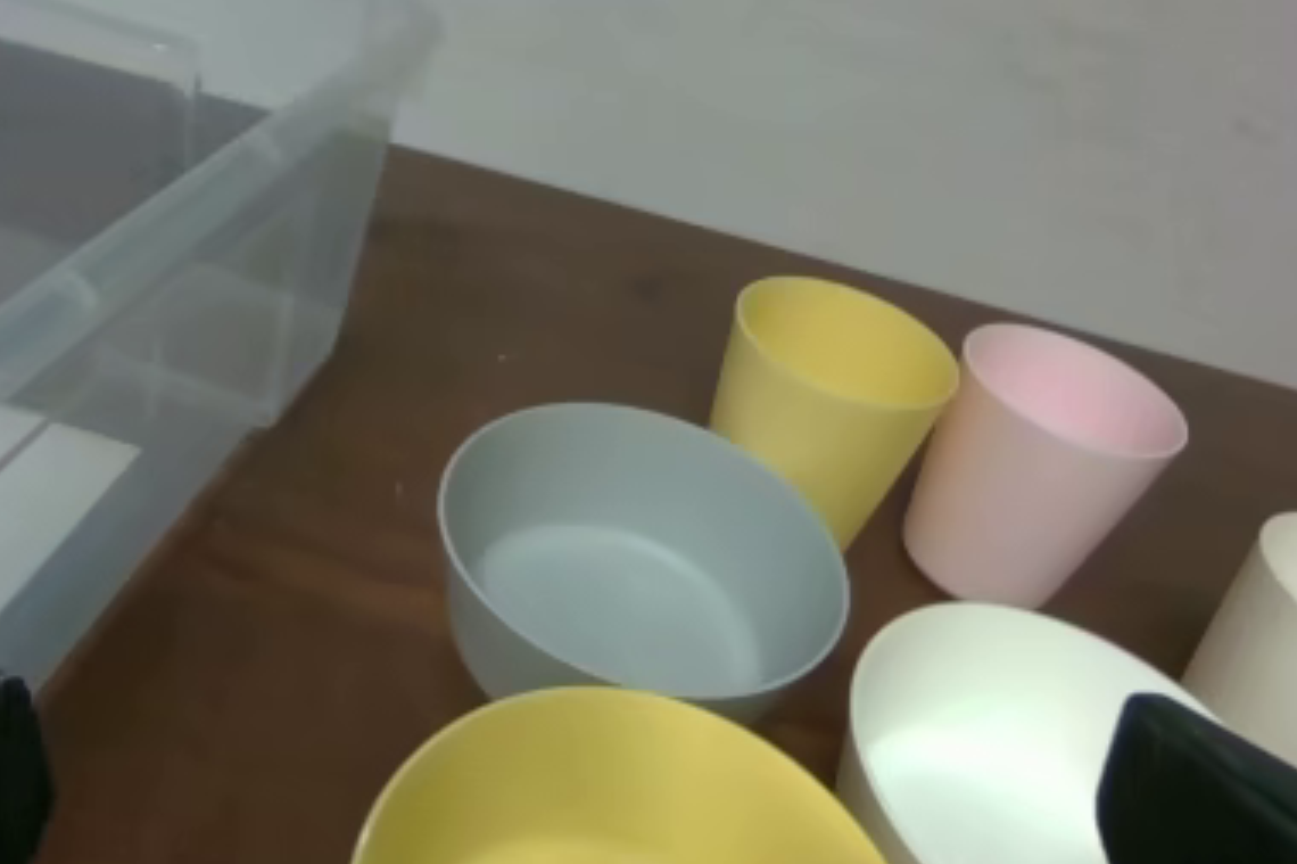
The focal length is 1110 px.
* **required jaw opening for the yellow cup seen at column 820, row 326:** 68 millimeters
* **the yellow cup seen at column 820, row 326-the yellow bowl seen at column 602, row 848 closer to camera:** the yellow bowl
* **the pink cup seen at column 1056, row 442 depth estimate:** 344 millimeters
